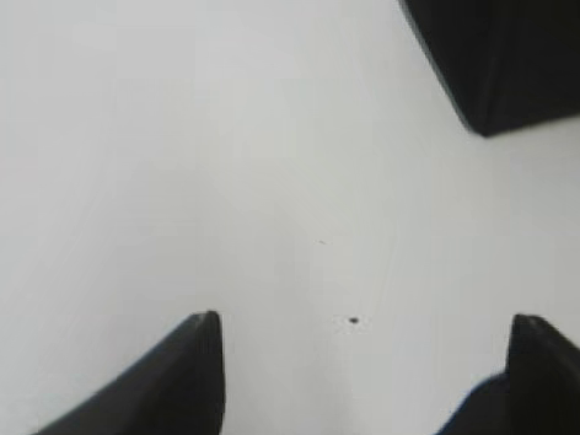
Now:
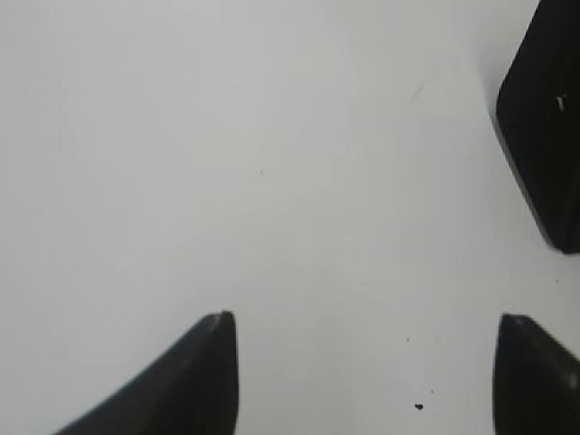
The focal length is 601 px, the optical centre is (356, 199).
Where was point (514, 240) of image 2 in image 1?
[430, 128]
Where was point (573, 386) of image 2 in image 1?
on the gripper
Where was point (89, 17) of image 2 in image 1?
out of view
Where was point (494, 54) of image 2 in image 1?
out of view
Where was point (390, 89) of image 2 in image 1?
out of view
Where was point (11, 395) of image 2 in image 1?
out of view
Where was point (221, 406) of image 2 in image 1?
on the gripper
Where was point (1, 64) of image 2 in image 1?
out of view
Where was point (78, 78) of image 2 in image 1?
out of view
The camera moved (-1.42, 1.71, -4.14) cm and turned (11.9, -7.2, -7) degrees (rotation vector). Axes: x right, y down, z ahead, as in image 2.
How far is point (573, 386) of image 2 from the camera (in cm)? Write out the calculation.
Same point in image 1: it moves with the camera, so can't triangulate
Depth by eye ≈ 8.9 cm
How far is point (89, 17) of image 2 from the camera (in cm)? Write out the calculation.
Same point in image 1: out of view, so can't triangulate
Depth by eye ≈ 65.7 cm
